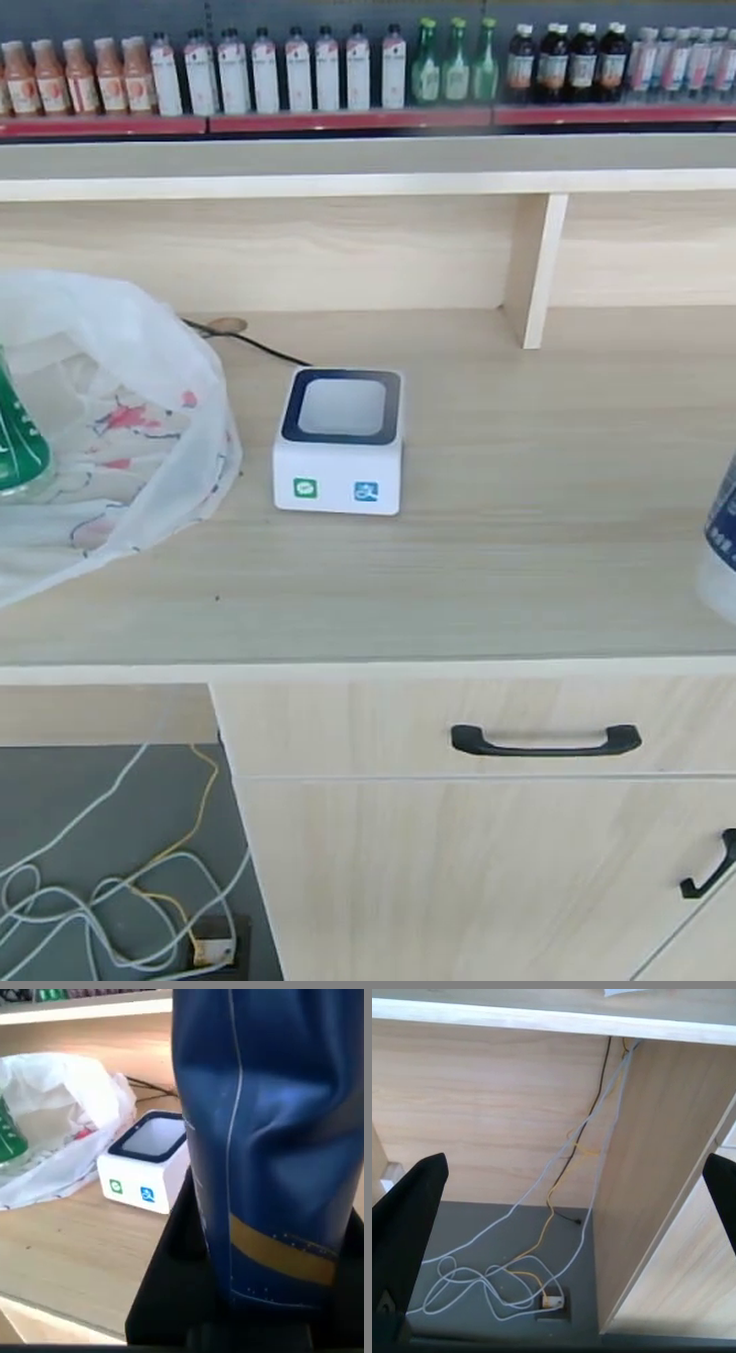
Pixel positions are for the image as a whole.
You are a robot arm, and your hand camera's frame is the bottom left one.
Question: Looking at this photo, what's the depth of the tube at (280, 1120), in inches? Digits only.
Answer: 2.0

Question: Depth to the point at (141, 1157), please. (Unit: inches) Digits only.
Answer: 16.3

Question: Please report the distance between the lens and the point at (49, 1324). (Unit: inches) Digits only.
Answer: 13.7

